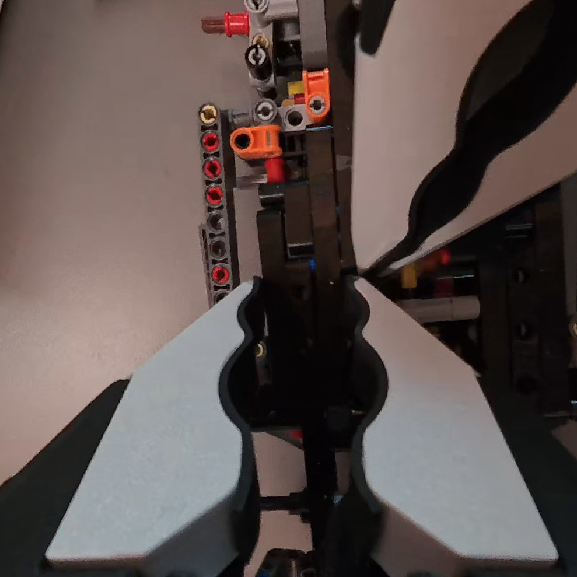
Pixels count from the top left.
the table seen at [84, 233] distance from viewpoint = 195 millimeters
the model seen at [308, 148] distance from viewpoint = 146 millimeters
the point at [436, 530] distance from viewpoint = 62 millimeters
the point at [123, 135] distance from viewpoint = 191 millimeters
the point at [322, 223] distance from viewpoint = 144 millimeters
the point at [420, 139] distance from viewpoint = 99 millimeters
